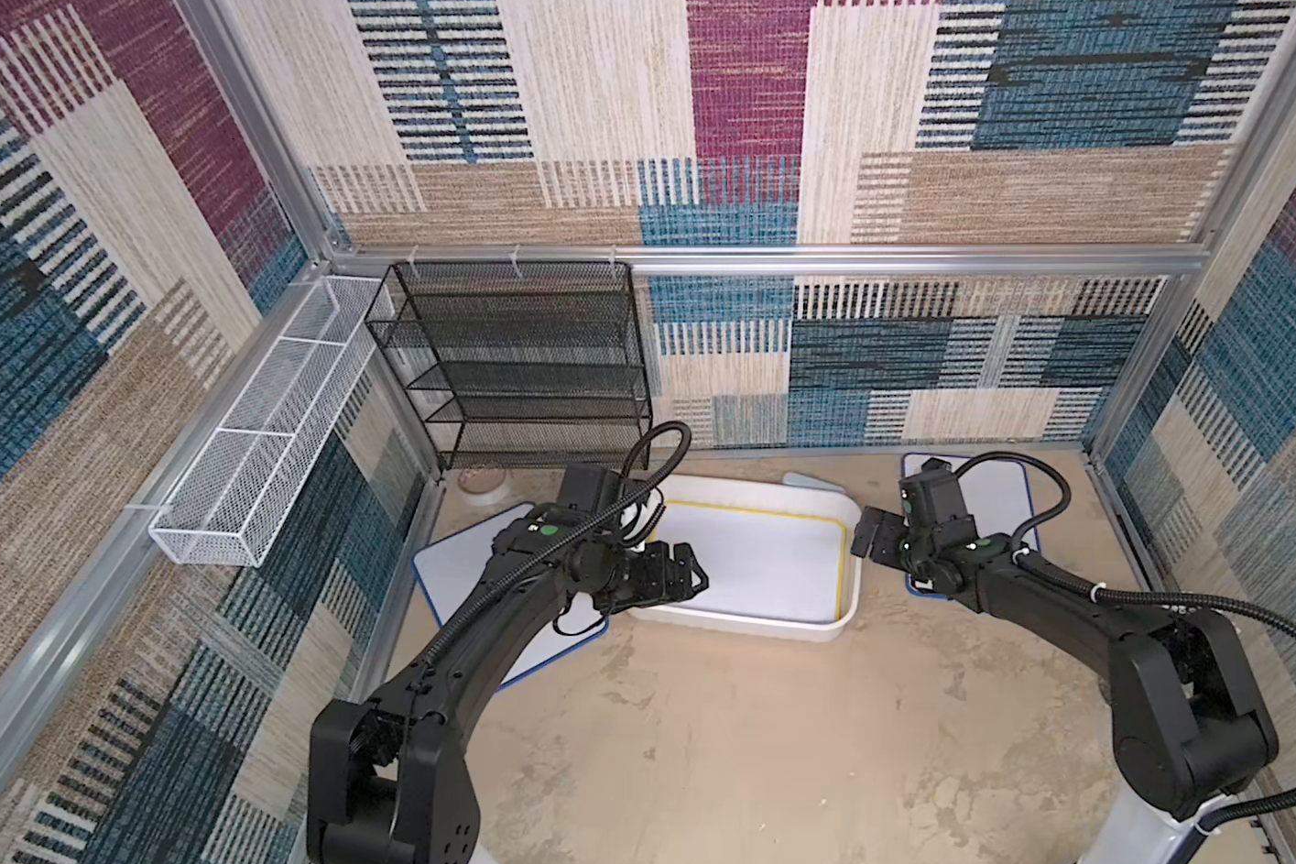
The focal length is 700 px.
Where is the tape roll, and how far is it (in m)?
(484, 486), 1.185 m
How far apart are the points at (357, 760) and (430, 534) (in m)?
0.72
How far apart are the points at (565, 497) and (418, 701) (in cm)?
26.5
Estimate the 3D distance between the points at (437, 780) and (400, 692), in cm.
7.2
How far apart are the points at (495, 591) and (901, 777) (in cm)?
57.7
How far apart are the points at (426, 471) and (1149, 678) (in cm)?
116.2
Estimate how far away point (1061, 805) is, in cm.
85.7
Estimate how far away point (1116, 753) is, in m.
0.54
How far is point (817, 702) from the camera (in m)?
0.94
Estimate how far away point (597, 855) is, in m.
0.82
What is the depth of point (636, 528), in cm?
74.3
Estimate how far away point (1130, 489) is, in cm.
118.9
